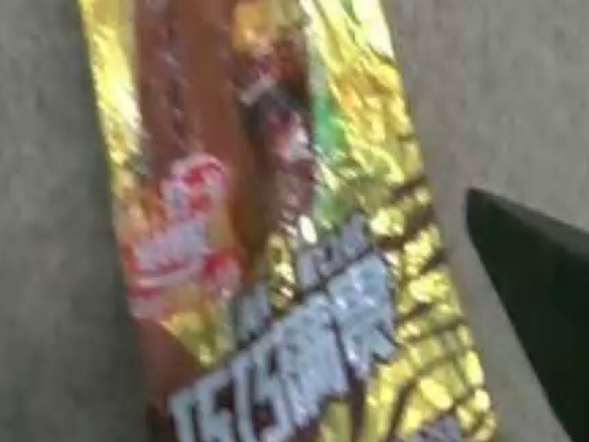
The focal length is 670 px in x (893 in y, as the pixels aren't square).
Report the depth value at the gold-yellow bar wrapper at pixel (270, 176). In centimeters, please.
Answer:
roughly 13.8 centimeters
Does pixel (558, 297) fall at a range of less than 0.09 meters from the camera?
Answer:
no
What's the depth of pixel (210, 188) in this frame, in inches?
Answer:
roughly 5.3 inches
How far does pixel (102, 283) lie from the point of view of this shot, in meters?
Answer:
roughly 0.139 meters
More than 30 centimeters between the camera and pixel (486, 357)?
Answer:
no
